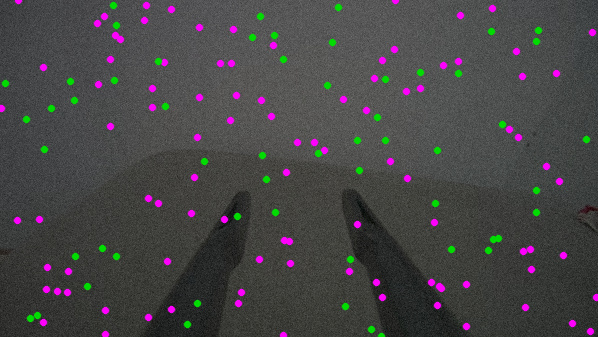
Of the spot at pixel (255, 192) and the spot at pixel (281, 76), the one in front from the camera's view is the spot at pixel (255, 192).
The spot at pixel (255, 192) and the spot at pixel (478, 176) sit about 0.75 m from each other.
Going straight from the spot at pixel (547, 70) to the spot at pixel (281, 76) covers 0.73 m.
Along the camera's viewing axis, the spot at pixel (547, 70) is 0.59 m out.
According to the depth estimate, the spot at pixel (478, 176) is 0.74 m from the camera.
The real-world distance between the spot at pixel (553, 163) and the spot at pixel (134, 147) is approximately 1.36 m.
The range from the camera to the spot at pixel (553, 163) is 0.72 m.
